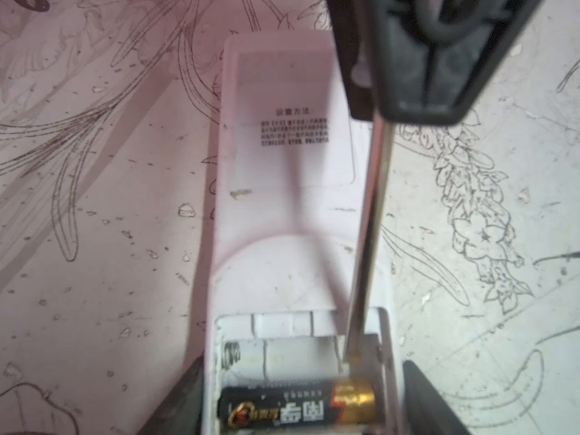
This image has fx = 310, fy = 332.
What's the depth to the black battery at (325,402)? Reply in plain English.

Maybe 0.085 m.

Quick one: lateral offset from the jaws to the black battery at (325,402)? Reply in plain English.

Roughly 0.007 m right.

